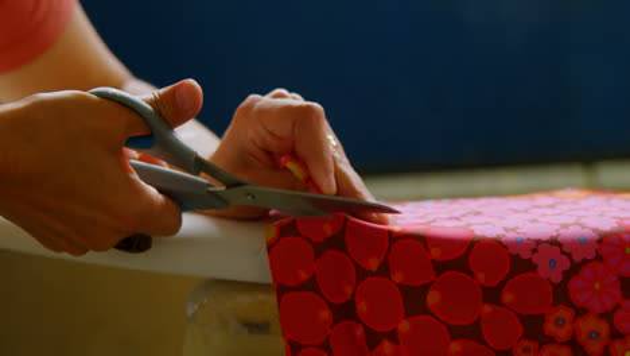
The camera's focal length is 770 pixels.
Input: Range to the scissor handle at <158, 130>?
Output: 46.3 cm
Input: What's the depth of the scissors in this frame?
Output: 49.4 cm
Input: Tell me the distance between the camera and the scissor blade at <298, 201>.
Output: 47.7 cm
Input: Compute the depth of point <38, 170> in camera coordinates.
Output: 43.3 cm
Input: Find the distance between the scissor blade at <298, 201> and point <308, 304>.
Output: 6.9 cm
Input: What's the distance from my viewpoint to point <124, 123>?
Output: 44.8 cm
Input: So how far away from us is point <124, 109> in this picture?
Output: 44.9 cm
